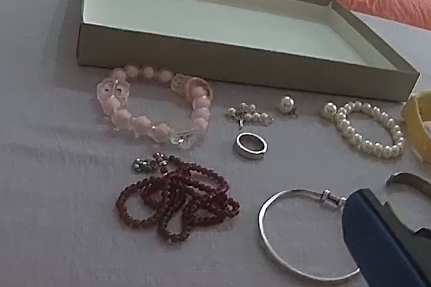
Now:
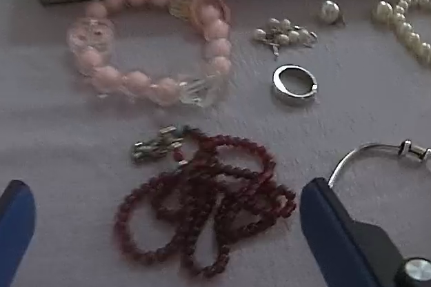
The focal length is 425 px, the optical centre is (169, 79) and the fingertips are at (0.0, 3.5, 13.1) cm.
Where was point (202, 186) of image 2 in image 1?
[177, 190]
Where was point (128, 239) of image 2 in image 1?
[123, 211]
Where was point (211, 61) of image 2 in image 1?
[194, 120]
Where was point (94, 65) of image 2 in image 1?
[114, 108]
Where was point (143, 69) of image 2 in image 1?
[148, 116]
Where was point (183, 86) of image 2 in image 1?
[172, 132]
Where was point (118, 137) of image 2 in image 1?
[124, 154]
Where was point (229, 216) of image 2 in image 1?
[192, 210]
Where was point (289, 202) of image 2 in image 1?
[233, 209]
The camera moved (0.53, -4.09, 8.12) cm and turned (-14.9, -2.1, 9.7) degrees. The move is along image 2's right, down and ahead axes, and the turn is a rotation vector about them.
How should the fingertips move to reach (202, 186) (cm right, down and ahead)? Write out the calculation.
Same point in image 1: (177, 190)
Lens distortion: small
With the camera's turn undone = (177, 190) rotated by (14.9, 2.1, -9.7) degrees = (201, 74)
Shift in y = 74 - 186 = -112 px
Pixels from centre = 74 - 79 = -5 px
Depth = (focal length × move down - pixels from centre × move ahead) / shift = (425 × (-4.09) - (-5) × 8.12) / (-112) = (-1738.25 - (-40.6)) / (-112) = -1697.65 / (-112) = 15.2 cm
Right of the camera = (x - centre x) × depth / focal length = (202 - 169) × 15.2 / 425 = 1.2 cm
Down from the camera = (y - centre y) × depth / focal length = (186 - 79) × 15.2 / 425 = 3.8 cm
From the fingertips = (right, down, depth) - fingertips = (1.2, 3.8, 15.2) - (0.0, 3.5, 13.1) = (1.2, 0.3, 2.1) cm
If I closed now, would that point be between the fingertips? no
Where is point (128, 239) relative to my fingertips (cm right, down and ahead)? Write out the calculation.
Same point in image 1: (123, 211)
Lens distortion: large, but it mostly cancels out here
With the camera's turn undone = (123, 211) rotated by (14.9, 2.1, -9.7) degrees = (153, 101)
Shift in y = 101 - 239 = -138 px
Pixels from centre = 101 - 79 = 22 px
Depth = (focal length × move down - pixels from centre × move ahead) / shift = (425 × (-4.09) - 22 × 8.12) / (-138) = (-1738.25 - 178.64) / (-138) = -1916.89 / (-138) = 13.9 cm
Right of the camera ≈ -1.4 cm
Down from the camera ≈ 5.5 cm
From the fingertips = (right, down, depth) - fingertips = (-1.4, 5.5, 13.9) - (0.0, 3.5, 13.1) = (-1.4, 2.0, 0.8) cm
If I closed now, would that point be between the fingertips? no
